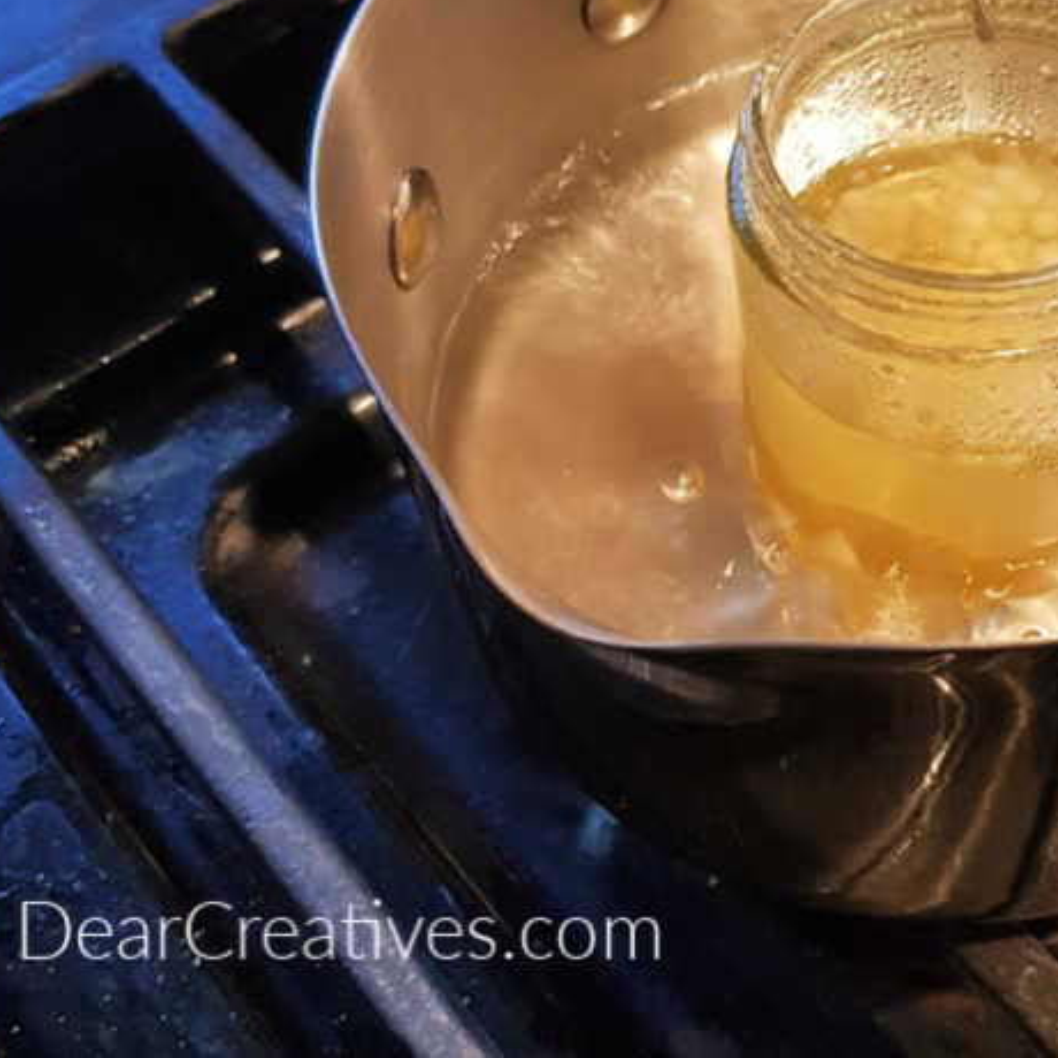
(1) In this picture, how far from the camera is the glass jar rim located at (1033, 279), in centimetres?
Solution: Approximately 35.8 centimetres
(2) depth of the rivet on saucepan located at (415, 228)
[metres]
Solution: Approximately 0.397 metres
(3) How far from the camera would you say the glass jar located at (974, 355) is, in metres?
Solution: Approximately 0.365 metres
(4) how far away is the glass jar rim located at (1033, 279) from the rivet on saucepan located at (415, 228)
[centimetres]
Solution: Approximately 8.9 centimetres
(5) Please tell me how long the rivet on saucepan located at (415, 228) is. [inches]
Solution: Approximately 0.6 inches
